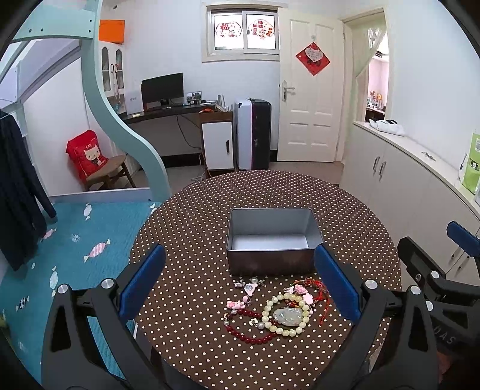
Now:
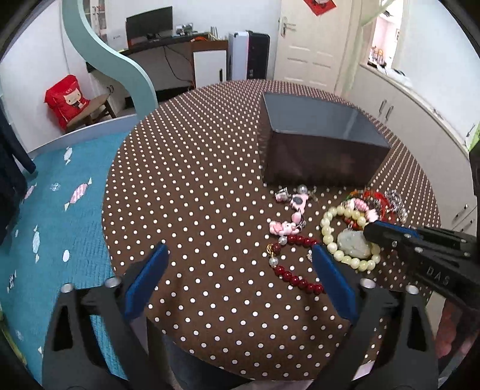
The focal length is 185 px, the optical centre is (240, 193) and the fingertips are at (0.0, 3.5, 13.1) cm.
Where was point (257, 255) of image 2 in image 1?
[217, 318]
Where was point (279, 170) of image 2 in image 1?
[239, 267]
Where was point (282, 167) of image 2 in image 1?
[241, 265]
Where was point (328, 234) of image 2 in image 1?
[267, 310]
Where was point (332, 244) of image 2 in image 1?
[265, 317]
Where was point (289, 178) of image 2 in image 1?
[247, 272]
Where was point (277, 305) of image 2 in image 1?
[225, 347]
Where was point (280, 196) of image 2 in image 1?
[237, 285]
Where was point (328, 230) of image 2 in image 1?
[267, 308]
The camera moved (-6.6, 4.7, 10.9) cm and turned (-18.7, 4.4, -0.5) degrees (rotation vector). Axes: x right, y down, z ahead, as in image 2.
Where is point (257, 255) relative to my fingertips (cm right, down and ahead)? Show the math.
In image 1: (217, 318)
Lens distortion: too large to triangulate
Depth ≈ 15.0 cm
Right of the camera ≈ 1.4 cm
Down from the camera ≈ 5.3 cm
Offset = (right, down, depth) − fingertips = (1.4, 5.3, 15.0) − (0.0, 3.5, 13.1) = (1.4, 1.8, 1.9) cm
Between the fingers? no
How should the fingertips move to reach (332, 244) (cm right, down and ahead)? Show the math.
In image 1: (265, 317)
Lens distortion: noticeable, but triangulation still works here
With the camera's turn undone = (265, 317) rotated by (18.7, -4.4, 0.5) degrees = (247, 243)
Shift in x = 247 − 332 = -85 px
Pixels from centre = 247 − 240 = 7 px
Depth = (focal length × move right − pixels from centre × move ahead) / shift = (185 × (-6.6) − 7 × 10.9) / (-85) = (-1221 − 76.3) / (-85) = -1297.3 / (-85) = 15.3 cm
Right of the camera ≈ 8.6 cm
Down from the camera ≈ 4.8 cm
Offset = (right, down, depth) − fingertips = (8.6, 4.8, 15.3) − (0.0, 3.5, 13.1) = (8.6, 1.3, 2.2) cm
Between the fingers? no
